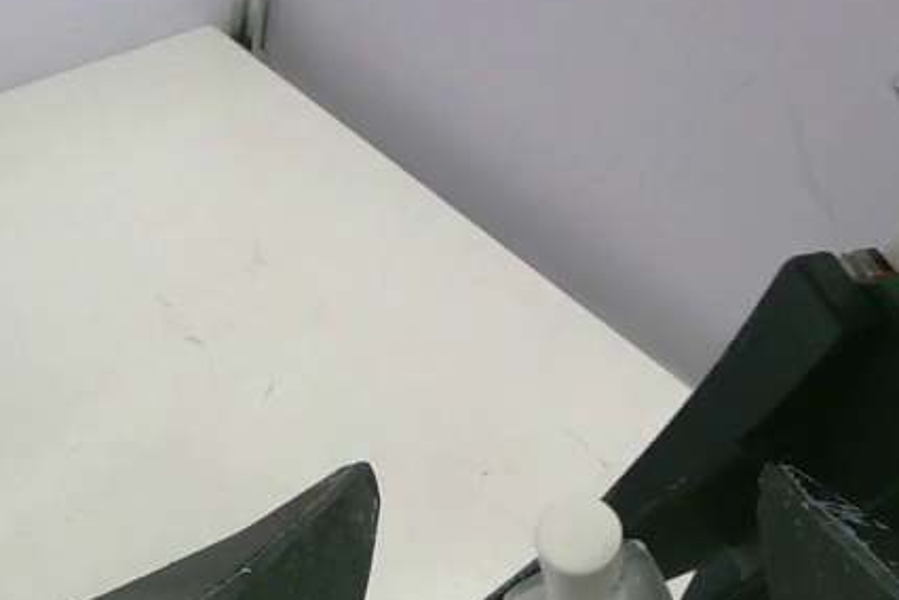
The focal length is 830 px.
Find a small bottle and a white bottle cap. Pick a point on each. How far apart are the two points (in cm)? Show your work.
Small bottle: at (598, 594), depth ≈ 16.6 cm
White bottle cap: at (579, 533), depth ≈ 16.0 cm
Difference across the image ≈ 1.4 cm
Depth difference = 16.6 − 16.0 = 0.6 cm
Straight-line distance = √(difference across the image² + depth difference²) = √(1.4² + 0.6²) = 1.5 cm
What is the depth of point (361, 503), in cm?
14.1
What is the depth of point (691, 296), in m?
0.807
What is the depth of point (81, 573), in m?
0.503
